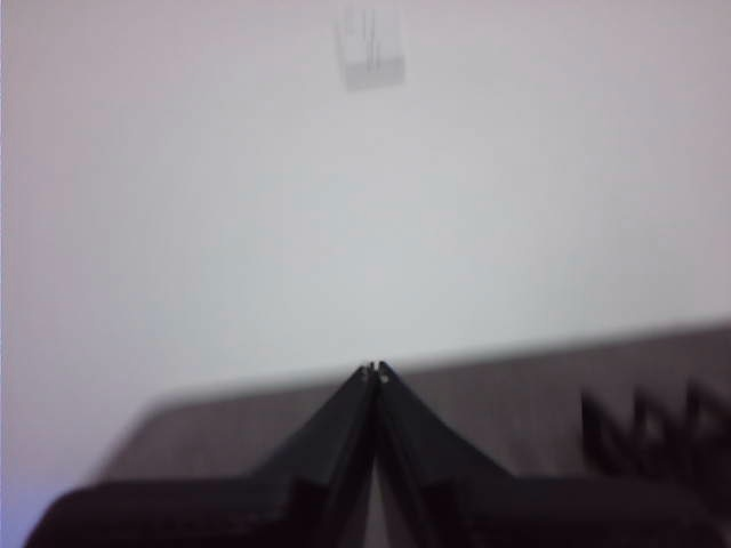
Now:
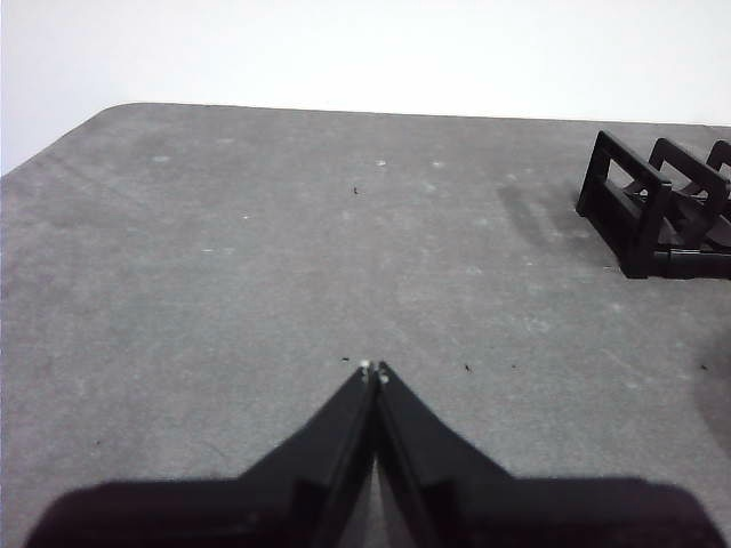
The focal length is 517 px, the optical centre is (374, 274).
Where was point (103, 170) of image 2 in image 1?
hidden
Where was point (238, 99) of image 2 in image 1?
[264, 377]
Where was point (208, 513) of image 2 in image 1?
on the gripper
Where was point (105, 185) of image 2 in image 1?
hidden
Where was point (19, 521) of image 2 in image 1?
out of view
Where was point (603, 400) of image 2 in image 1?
out of view
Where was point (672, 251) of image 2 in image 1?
hidden
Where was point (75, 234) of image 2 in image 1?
out of view
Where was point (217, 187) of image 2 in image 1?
hidden
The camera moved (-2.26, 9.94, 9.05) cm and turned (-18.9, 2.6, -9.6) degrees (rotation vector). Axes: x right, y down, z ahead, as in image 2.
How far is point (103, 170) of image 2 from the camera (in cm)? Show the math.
Match in image 1: hidden, so can't triangulate
Depth: about 51.3 cm
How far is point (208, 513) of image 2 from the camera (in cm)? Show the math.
Match in image 1: it moves with the camera, so can't triangulate
Depth: about 5.3 cm
